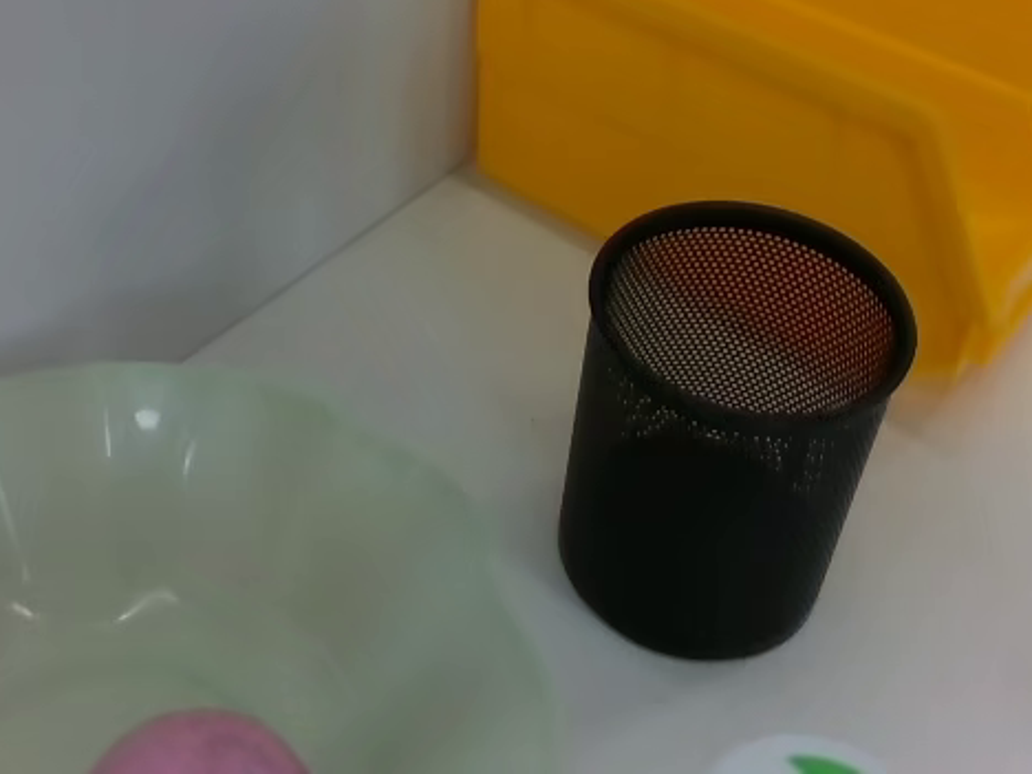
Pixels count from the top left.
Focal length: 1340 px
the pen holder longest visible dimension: 5.0 inches
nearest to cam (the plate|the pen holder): the pen holder
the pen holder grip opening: 3.0 inches
